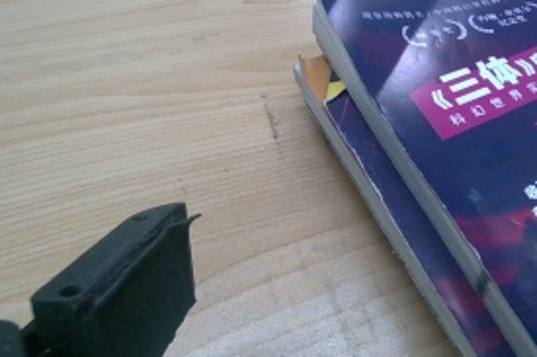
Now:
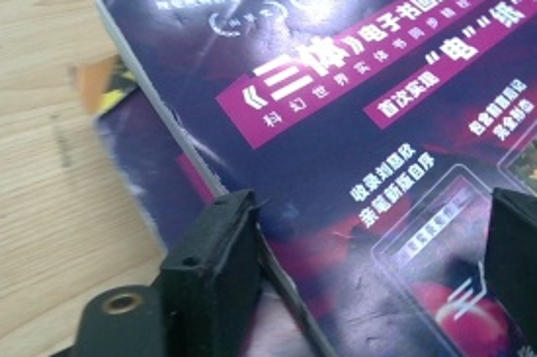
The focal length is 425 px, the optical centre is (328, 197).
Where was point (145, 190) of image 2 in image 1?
[370, 166]
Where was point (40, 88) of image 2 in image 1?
[251, 71]
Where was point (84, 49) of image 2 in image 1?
[285, 44]
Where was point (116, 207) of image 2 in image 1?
[317, 178]
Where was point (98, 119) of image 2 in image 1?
[326, 104]
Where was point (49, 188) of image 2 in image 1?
[262, 153]
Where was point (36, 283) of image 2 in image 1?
[256, 228]
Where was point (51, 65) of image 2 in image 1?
[259, 53]
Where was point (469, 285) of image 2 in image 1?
out of view
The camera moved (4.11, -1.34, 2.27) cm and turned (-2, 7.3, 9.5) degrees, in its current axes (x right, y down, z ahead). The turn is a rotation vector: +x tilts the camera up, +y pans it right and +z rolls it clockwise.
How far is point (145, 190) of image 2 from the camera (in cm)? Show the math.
In image 1: (370, 166)
Lens distortion: small
With the camera's turn undone = (370, 166) rotated by (2, -7.3, -9.5) degrees = (309, 149)
Disparity in x = 309 - 145 = 164 px
Pixels from centre = 309 - 328 = -19 px
Depth = (focal length * move right - pixels from centre * move ahead) / disparity = (425 * 4.11 - (-19) * 2.27) / 164 = (1746.75 - (-43.13)) / 164 = 1789.88 / 164 = 10.9 cm
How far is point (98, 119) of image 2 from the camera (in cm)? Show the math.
In image 1: (326, 104)
Lens distortion: small
With the camera's turn undone = (326, 104) rotated by (2, -7.3, -9.5) degrees = (255, 93)
Disparity in x = 255 - 98 = 157 px
Pixels from centre = 255 - 328 = -73 px
Depth = (focal length * move right - pixels from centre * move ahead) / disparity = (425 * 4.11 - (-73) * 2.27) / 157 = (1746.75 - (-165.71)) / 157 = 1912.46 / 157 = 12.2 cm
